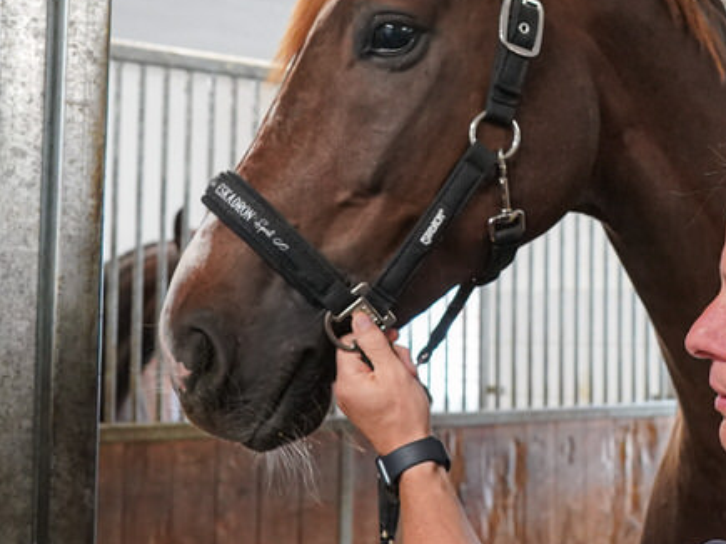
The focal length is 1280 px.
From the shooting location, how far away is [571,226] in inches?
202

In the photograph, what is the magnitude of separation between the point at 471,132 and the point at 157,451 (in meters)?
2.28

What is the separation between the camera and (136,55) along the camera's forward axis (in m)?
3.49

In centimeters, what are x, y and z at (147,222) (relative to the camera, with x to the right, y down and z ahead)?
(-121, -29, 747)

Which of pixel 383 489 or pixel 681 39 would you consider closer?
pixel 383 489

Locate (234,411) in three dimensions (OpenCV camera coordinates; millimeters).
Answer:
(-124, 137, 1293)

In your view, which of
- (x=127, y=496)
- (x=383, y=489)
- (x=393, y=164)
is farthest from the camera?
(x=127, y=496)

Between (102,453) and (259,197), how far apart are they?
2263mm

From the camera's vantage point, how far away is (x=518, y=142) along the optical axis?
136 cm

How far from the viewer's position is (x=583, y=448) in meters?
4.31

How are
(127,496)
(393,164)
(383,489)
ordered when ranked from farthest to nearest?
(127,496) > (393,164) > (383,489)

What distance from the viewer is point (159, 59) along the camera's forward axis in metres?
3.56

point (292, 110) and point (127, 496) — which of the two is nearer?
point (292, 110)

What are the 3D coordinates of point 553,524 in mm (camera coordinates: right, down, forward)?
(637, 839, 4257)

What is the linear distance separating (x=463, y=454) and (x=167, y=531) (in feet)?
3.27

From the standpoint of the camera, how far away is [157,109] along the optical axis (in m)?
7.50

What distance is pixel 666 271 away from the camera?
152cm

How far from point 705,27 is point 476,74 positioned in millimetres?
314

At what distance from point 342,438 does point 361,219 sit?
8.18 ft

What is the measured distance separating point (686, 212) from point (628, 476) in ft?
10.1

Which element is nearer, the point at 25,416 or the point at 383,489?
the point at 383,489

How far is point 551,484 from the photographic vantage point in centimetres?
424

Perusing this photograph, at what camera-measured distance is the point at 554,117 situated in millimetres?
1404
